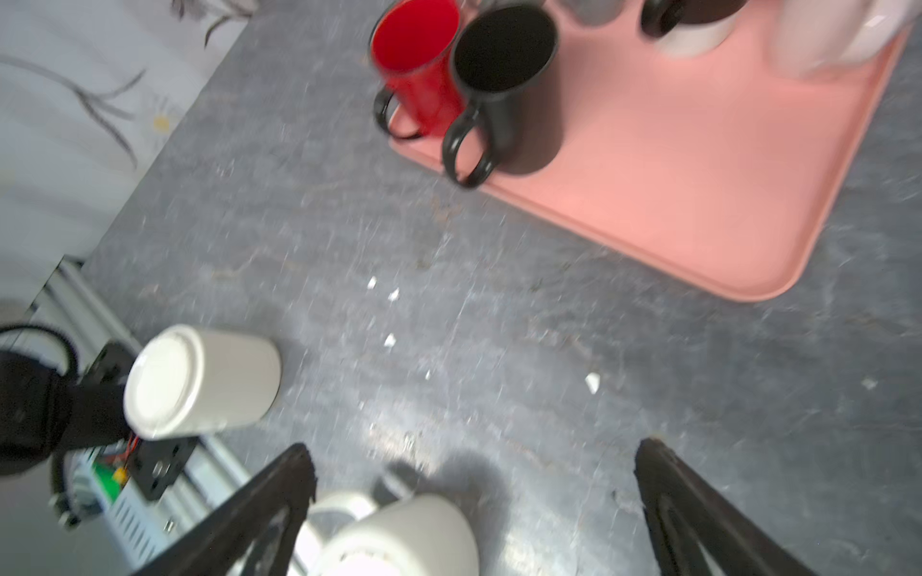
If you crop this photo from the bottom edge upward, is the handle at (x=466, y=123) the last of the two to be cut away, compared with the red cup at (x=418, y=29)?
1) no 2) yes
1

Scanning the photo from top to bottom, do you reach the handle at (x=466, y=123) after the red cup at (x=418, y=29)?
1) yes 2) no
1

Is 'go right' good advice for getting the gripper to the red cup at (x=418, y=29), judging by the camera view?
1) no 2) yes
1

